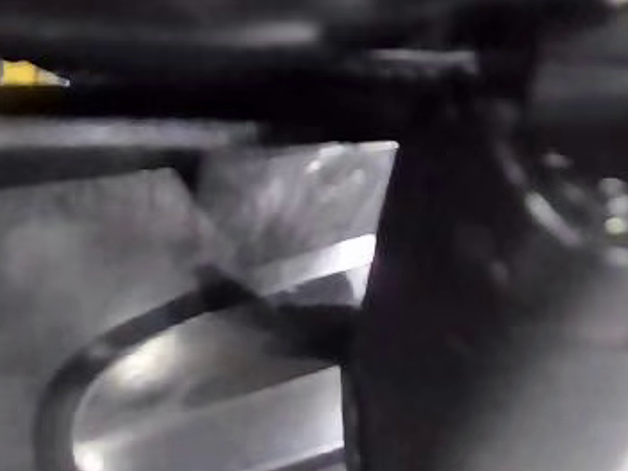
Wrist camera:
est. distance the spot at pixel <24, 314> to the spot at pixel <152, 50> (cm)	4.5
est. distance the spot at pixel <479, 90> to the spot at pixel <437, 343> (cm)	2.7
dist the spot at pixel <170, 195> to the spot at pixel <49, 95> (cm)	2.1
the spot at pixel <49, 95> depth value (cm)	6.0
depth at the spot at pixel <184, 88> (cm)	6.3
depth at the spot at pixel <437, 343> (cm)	6.0
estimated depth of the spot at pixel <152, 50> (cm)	5.3
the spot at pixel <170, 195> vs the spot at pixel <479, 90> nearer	spot at pixel <479, 90>
